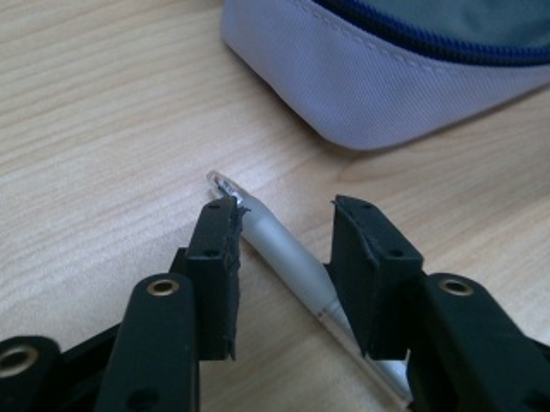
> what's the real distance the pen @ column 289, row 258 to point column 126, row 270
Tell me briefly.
5.1 cm or so.
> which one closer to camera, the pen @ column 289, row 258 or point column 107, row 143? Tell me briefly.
The pen @ column 289, row 258 is in front.
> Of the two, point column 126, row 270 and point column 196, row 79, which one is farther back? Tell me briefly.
That's point column 196, row 79.
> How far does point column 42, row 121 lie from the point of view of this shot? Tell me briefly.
Maybe 13.0 cm.
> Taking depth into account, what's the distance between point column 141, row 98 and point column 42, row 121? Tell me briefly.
It's about 3.7 cm.
